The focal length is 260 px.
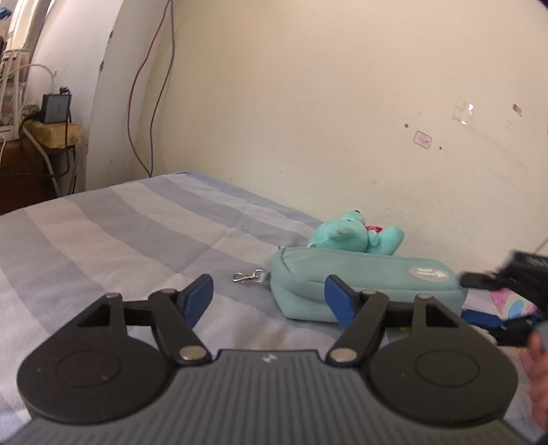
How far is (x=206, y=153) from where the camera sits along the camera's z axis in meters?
0.490

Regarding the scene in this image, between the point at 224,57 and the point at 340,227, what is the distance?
0.386 m

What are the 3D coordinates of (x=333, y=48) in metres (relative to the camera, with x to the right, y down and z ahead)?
(0.115, -0.301, 0.362)

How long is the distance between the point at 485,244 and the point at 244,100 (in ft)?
1.852

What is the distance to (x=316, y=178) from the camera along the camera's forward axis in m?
0.448

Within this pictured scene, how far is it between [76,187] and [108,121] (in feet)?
0.501

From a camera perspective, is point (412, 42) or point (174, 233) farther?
point (412, 42)

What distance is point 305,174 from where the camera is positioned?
0.452 m

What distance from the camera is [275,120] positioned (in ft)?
1.426

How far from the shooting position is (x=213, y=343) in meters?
0.159

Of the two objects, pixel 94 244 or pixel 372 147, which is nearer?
pixel 94 244

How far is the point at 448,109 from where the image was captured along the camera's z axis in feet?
1.103

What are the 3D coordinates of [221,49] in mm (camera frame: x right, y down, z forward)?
(-90, -334, 412)

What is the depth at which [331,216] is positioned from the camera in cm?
46.2

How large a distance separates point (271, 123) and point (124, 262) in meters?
0.346

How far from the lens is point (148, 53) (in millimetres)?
424

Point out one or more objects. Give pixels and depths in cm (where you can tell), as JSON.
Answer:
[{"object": "cream wall", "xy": [308, 103], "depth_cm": 40.9}, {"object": "black adapter", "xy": [55, 109]}, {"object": "striped bed sheet", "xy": [120, 233], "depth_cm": 23.6}, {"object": "single metal clip", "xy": [247, 276], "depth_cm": 24.0}, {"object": "pink patterned fabric", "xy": [514, 305]}]

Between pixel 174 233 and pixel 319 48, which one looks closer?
pixel 174 233
